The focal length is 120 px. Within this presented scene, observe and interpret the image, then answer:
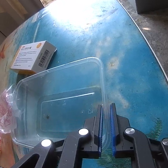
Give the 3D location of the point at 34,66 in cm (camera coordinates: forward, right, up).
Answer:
(22.1, -9.8, 3.2)

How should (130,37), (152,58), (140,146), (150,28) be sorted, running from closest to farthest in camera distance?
(140,146)
(152,58)
(130,37)
(150,28)

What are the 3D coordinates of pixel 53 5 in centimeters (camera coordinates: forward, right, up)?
(40.3, -13.6, 30.9)

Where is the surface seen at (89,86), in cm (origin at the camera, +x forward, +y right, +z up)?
(18.5, 0.8, -0.4)

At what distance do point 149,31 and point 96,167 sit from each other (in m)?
0.87

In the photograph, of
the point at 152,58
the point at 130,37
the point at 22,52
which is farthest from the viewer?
the point at 22,52

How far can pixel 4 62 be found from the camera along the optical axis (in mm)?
387

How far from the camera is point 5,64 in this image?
37.4 centimetres

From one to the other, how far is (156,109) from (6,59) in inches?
19.17

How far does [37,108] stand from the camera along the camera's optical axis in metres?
0.22

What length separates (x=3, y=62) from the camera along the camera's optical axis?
1.321ft

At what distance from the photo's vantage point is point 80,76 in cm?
19.9

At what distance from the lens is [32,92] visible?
0.788 feet

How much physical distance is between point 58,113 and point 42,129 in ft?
0.15

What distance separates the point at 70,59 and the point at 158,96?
16.5 centimetres

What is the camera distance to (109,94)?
16.5 cm

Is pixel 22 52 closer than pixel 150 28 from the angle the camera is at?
Yes

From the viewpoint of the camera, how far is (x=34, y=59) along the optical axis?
0.736 ft

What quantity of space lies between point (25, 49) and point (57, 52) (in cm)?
9.3

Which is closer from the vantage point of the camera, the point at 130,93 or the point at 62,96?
the point at 130,93

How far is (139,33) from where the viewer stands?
18.1 cm

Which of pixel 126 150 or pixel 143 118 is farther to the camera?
pixel 143 118

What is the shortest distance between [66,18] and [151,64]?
26.3 cm
